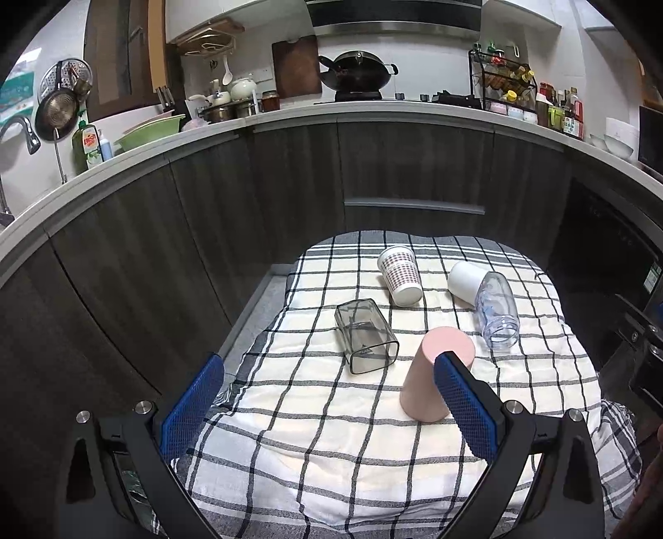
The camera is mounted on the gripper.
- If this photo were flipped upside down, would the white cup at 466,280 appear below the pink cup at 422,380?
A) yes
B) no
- A
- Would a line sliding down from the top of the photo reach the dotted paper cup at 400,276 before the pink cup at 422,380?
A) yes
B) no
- A
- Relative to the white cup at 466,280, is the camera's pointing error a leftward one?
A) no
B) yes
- B
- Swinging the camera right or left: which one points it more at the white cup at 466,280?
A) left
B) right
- B
